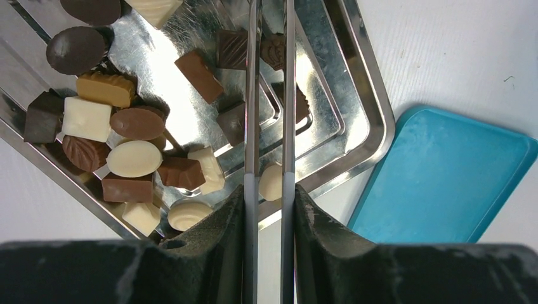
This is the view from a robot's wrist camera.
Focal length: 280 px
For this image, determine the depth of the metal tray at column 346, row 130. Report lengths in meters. ~0.249 meters
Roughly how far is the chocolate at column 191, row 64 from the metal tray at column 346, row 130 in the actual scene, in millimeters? ~144 millimeters
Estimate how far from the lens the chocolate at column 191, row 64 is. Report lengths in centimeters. ~18.1 centimeters
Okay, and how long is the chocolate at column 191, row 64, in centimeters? ~3.4 centimeters
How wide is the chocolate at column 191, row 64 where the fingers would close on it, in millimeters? ~15 millimeters
